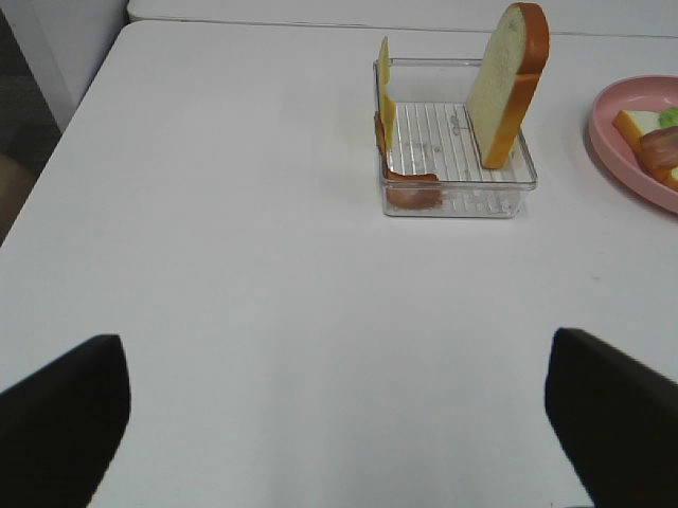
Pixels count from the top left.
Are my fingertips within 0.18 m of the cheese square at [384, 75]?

No.

